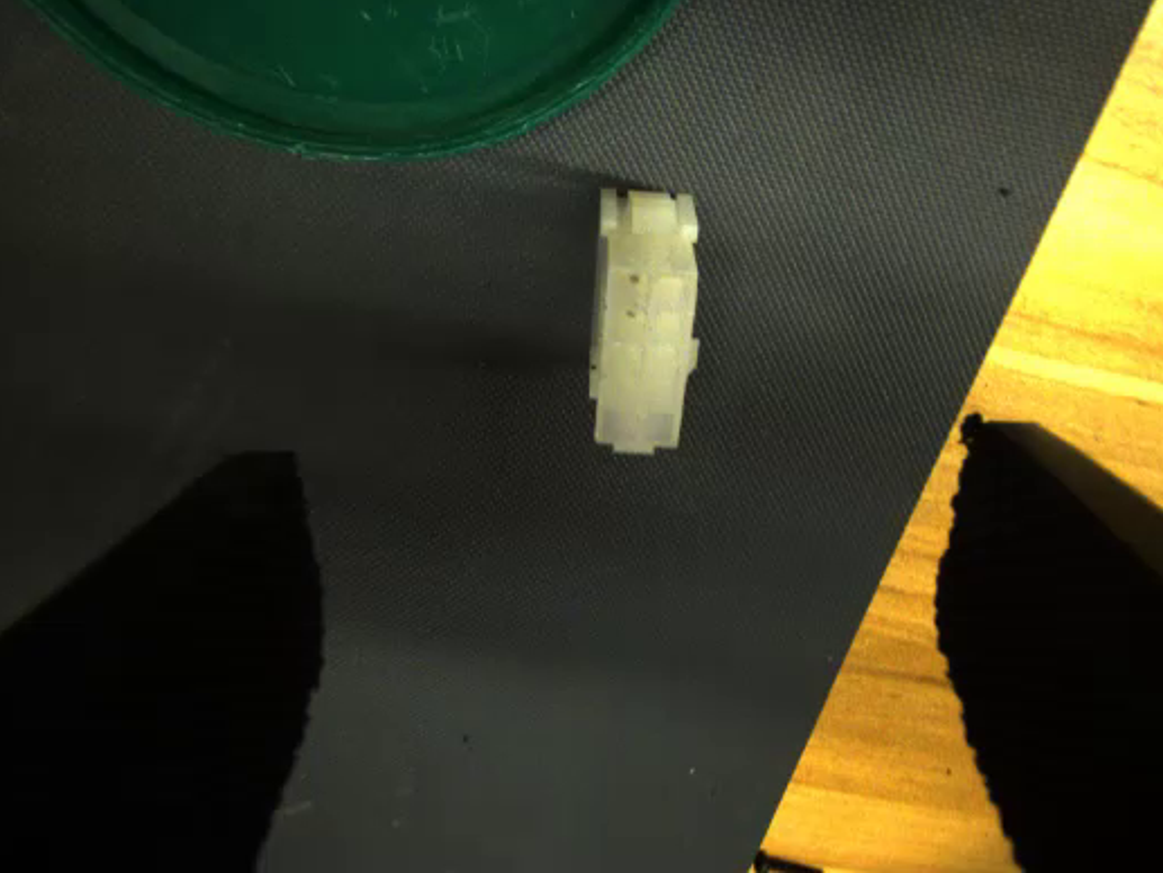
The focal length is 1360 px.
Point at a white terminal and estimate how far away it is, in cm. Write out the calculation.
Pixel: (653, 410)
Endpoints: (637, 453), (655, 195)
Size in the image = sqrt((655 - 637)^2 + (453 - 195)^2) = 259 px
True size: about 3.2 cm
Distance = focal length * true size / size in the image = 1360 * 3.2 / 259 = 16.8 cm
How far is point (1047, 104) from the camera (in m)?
0.170
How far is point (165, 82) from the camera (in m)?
0.156
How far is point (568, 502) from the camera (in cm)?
19.1
